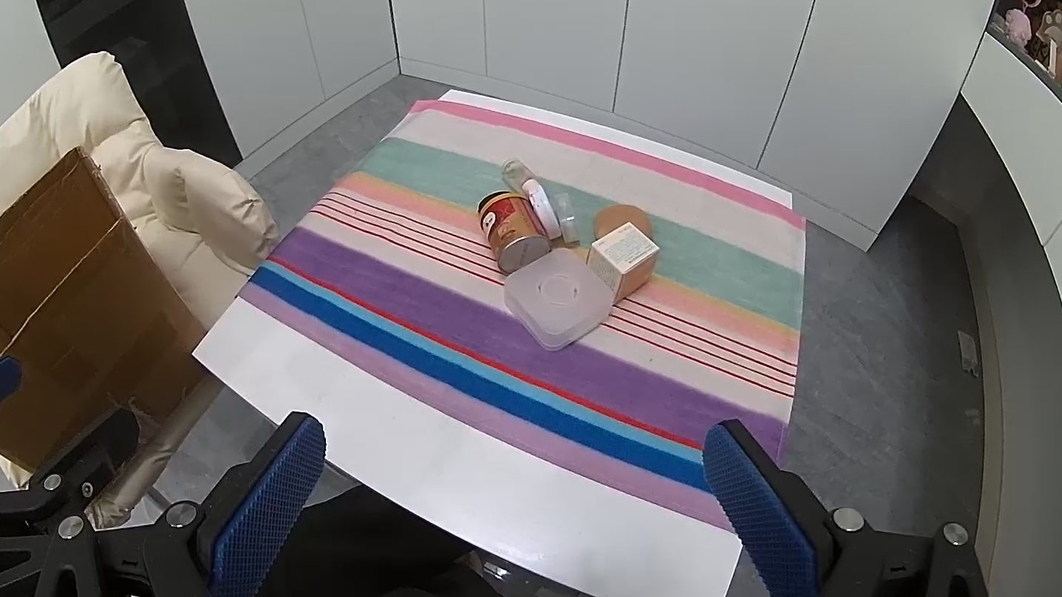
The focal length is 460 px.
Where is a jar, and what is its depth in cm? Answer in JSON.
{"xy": [513, 236], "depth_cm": 41.5}
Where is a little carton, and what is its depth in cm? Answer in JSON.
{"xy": [624, 258], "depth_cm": 39.9}
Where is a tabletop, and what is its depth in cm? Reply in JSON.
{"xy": [480, 473], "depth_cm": 33.5}
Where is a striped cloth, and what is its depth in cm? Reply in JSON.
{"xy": [435, 303], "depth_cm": 43.3}
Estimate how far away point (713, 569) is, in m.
0.28
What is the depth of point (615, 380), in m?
0.38
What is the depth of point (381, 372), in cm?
38.7
